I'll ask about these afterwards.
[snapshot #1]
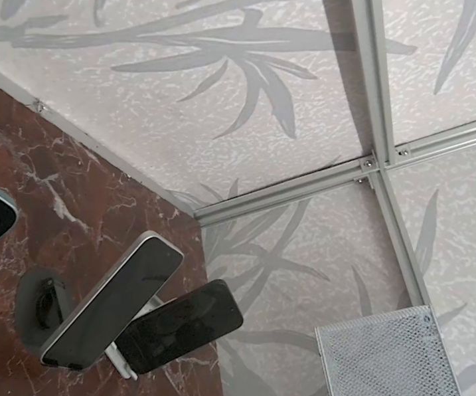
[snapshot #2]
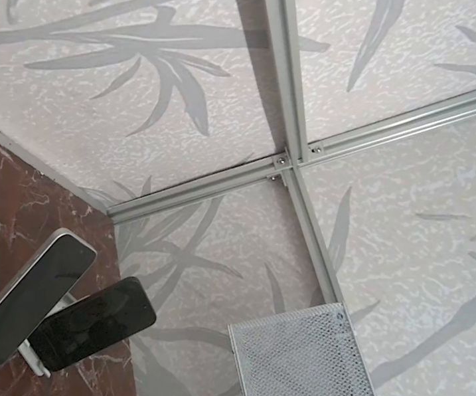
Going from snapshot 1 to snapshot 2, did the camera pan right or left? Right
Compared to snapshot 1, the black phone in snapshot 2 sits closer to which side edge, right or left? Left
